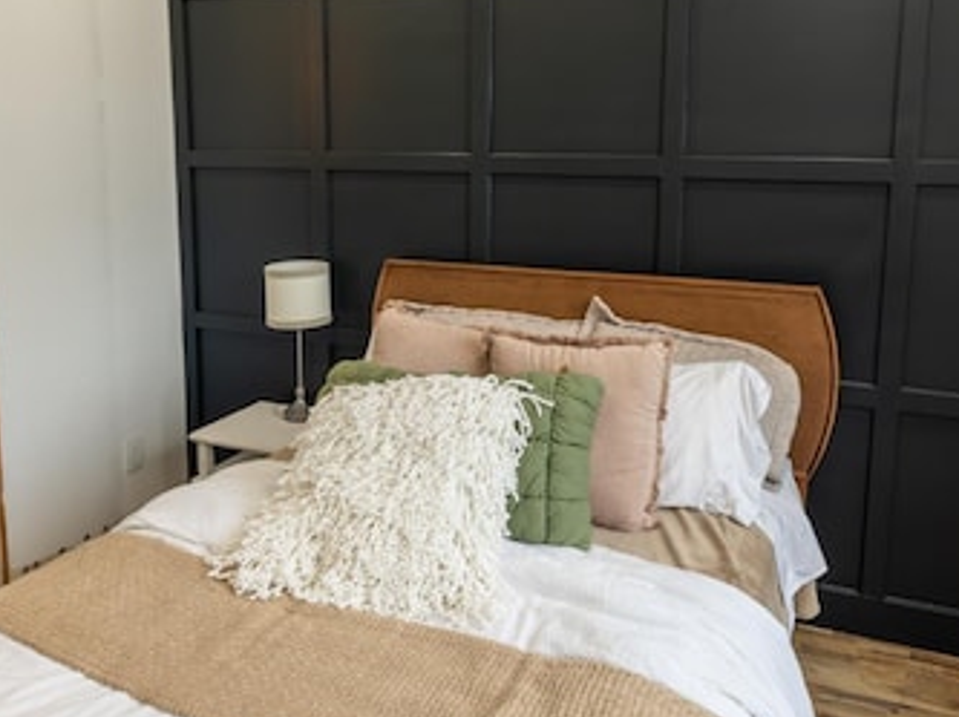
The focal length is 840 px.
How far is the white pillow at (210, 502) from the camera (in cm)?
190.2
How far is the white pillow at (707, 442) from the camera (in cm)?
204.7
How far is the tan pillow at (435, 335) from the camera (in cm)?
223.2
